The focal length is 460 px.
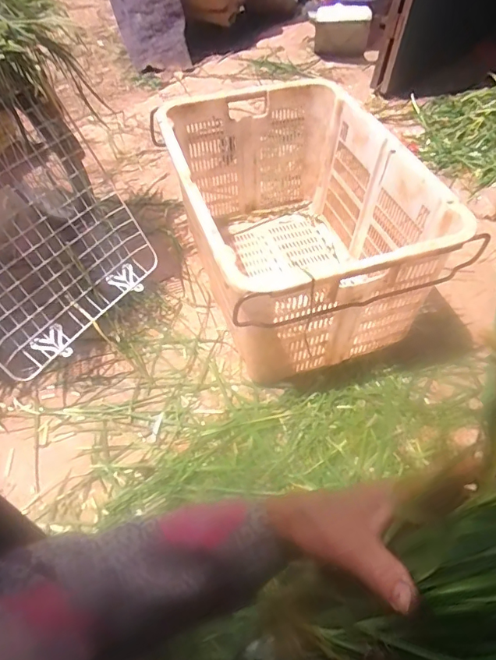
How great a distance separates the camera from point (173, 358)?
113.4cm

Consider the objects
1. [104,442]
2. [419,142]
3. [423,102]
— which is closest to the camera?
[104,442]

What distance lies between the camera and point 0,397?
41.80 inches

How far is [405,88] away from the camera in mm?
2023

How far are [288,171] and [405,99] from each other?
0.904m

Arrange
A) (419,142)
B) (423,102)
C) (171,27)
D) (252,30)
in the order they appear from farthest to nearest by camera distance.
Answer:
(252,30), (171,27), (423,102), (419,142)

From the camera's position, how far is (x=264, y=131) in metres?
1.322

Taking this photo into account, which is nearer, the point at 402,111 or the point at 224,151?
the point at 224,151

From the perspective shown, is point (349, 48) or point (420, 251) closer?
point (420, 251)

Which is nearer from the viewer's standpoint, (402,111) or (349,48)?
(402,111)

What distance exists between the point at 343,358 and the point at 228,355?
27.8 centimetres

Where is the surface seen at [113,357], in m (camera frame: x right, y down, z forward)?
(-0.330, 0.067, 1.134)

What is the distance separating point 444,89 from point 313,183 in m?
1.116

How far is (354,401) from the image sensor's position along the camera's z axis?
103.5 centimetres

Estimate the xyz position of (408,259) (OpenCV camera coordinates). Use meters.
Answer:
(0.283, -0.124, 0.813)

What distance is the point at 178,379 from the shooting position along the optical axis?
1093 mm

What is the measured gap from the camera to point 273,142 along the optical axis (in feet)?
4.495

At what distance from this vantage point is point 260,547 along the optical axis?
0.336 metres

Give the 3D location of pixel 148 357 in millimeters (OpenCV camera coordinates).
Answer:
(-245, 67, 1138)

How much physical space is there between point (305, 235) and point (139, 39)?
151.4cm

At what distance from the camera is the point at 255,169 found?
141.6cm

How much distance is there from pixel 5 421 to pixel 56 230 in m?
0.438

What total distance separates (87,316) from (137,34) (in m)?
1.814
